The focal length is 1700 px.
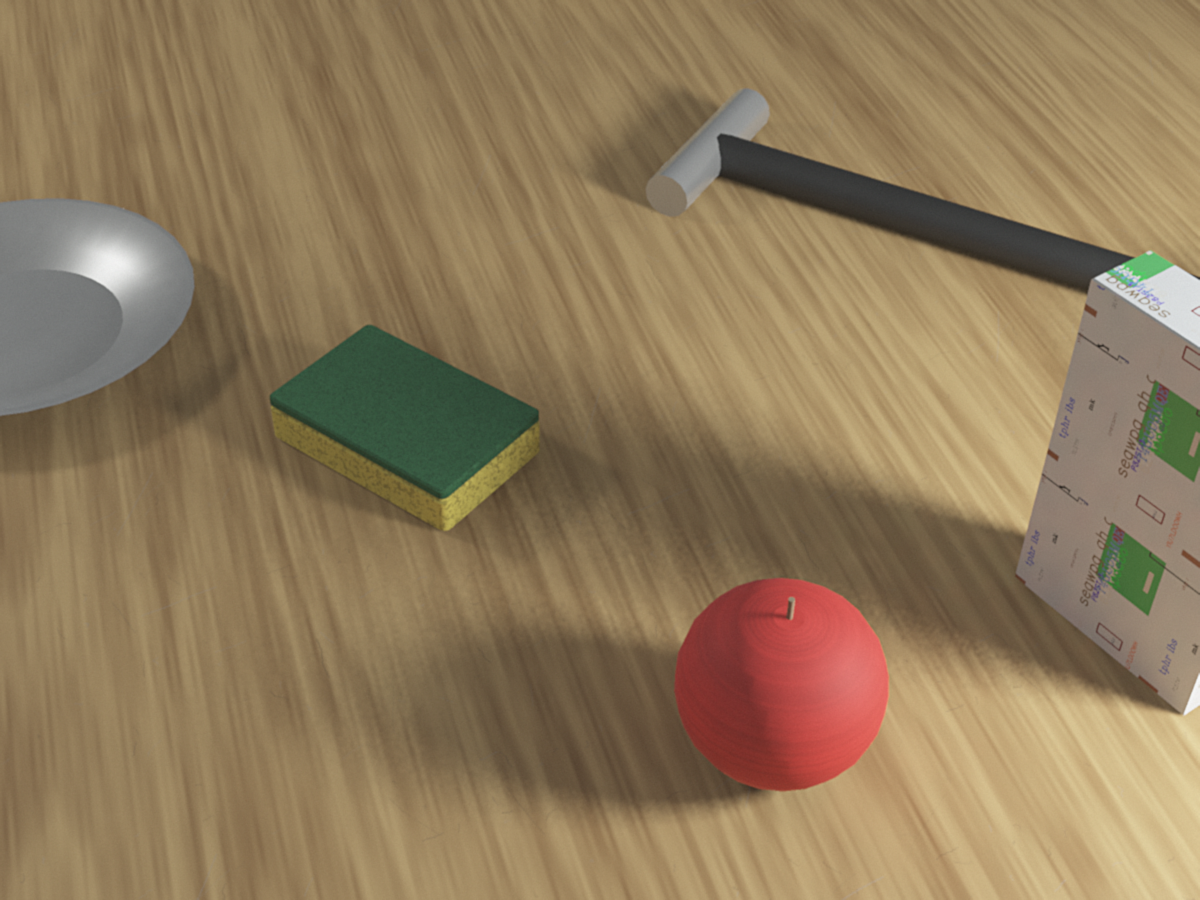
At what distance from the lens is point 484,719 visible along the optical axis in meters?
0.708

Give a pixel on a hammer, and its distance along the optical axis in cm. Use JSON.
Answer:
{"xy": [863, 198], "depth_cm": 95.9}

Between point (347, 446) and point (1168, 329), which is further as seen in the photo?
point (347, 446)

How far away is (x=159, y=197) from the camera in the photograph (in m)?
0.987

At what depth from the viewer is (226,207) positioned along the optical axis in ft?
3.215

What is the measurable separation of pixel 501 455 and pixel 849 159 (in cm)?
34.9

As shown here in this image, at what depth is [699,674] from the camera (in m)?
0.650

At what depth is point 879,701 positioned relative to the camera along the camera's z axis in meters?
0.652

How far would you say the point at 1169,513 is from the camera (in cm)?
67.3

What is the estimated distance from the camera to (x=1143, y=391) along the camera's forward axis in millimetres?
658

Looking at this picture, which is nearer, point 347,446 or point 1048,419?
point 347,446

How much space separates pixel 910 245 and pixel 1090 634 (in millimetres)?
296

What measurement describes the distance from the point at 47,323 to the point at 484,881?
41.5cm

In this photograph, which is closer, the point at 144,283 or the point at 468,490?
the point at 468,490

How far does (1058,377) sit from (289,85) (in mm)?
517

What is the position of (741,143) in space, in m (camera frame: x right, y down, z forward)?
(0.082, -0.178, 0.990)

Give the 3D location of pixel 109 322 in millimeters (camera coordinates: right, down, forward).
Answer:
(-258, -67, 894)

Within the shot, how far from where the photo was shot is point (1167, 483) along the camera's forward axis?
0.667m
